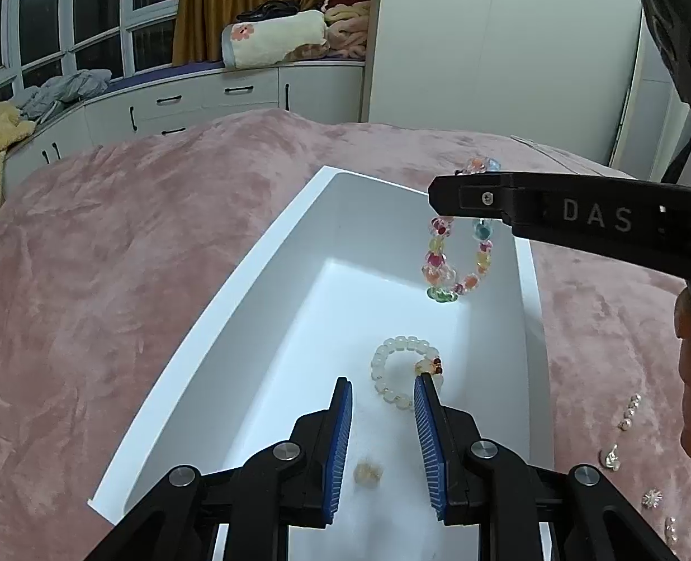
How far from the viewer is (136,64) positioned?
1611mm

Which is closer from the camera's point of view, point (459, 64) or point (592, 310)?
point (592, 310)

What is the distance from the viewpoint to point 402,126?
117.5cm

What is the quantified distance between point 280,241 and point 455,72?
1185 mm

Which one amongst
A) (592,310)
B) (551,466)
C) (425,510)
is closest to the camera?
(551,466)

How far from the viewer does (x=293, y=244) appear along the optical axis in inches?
9.05

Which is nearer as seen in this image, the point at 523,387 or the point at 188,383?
the point at 188,383

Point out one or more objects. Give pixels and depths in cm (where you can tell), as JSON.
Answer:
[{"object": "colourful bracelet", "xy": [457, 258]}, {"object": "white tray", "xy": [218, 340], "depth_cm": 15.5}, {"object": "white bracelet", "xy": [403, 371]}]

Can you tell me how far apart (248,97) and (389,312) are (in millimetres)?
1433

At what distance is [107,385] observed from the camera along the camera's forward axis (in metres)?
0.214

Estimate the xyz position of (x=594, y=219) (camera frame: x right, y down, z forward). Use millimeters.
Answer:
(54, -14, 60)

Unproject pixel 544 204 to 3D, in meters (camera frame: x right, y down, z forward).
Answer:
(0.050, -0.020, 0.075)

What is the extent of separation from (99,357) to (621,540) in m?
0.333

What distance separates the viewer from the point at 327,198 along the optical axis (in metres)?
0.276

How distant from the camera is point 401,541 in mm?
171

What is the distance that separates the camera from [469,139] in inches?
26.75

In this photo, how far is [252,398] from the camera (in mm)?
227

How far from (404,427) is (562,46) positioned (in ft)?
4.921
